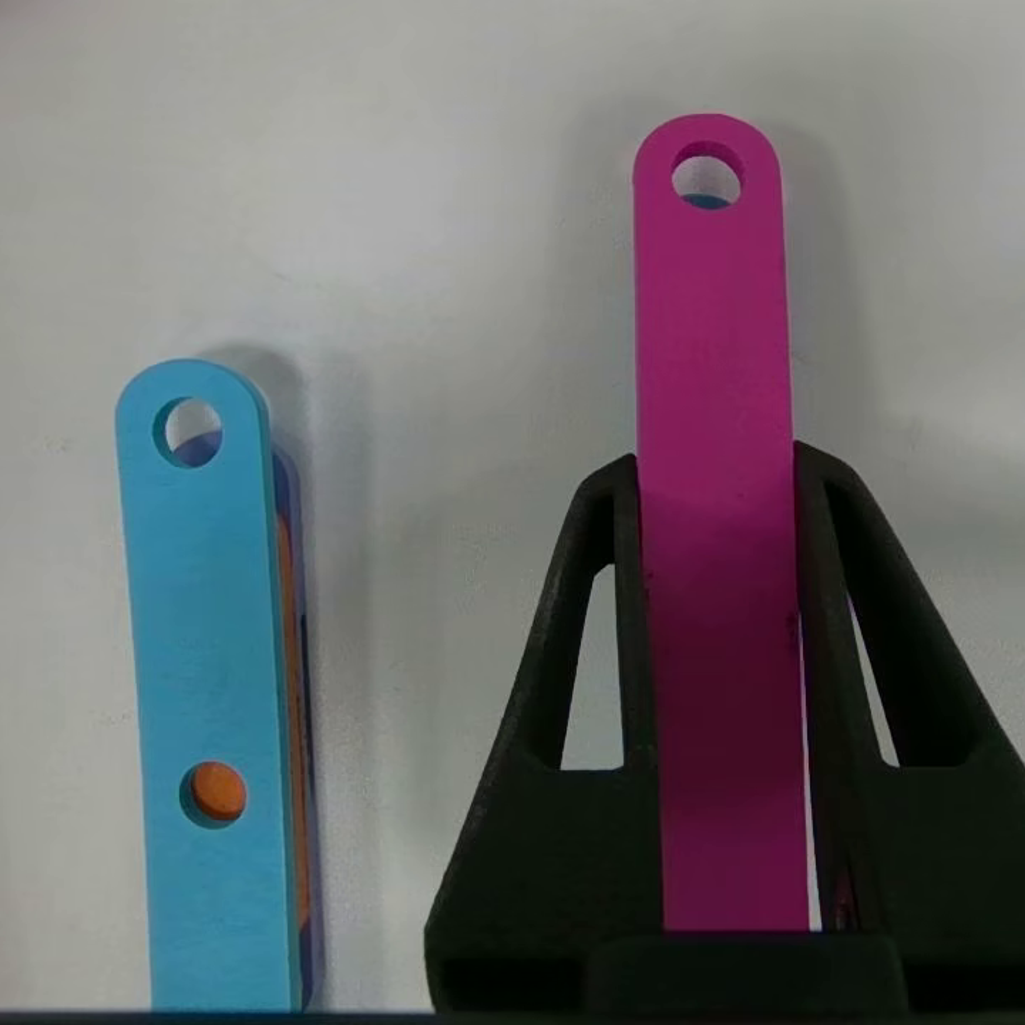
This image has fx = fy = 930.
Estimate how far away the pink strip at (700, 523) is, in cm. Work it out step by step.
Actual span ≈ 2.0 cm
Edges: (643, 525), (795, 520)
Span in the image = √((795 - 643)² + (525 - 520)²) = 152 px
Depth = focal length · actual span / span in the image = 930 · 2.0 / 152 = 12.2 cm
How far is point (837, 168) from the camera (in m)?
0.133
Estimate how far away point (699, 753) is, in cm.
11.8
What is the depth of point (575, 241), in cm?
13.5
